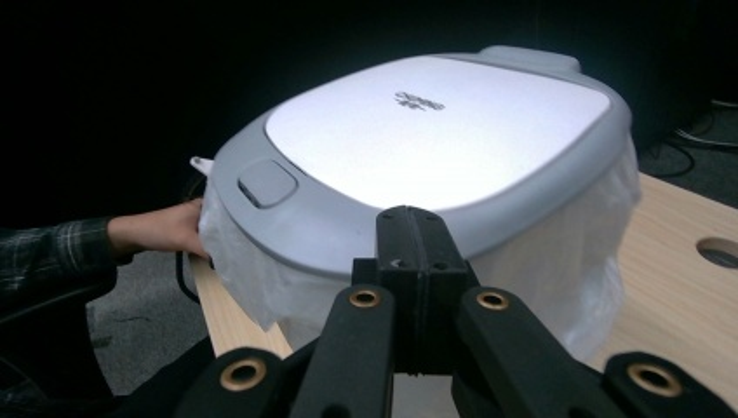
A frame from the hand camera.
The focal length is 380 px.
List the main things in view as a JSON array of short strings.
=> ["rounded appliance with a lid", "translucent plastic covering", "wooden table", "person's hand and sleeved arm", "black gripper", "dark cables"]
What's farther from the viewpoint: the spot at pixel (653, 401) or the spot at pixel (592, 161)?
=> The spot at pixel (592, 161).
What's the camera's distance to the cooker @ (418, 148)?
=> About 17.5 cm.
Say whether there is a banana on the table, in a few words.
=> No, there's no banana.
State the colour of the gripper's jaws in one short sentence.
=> The gripper's jaws are black.
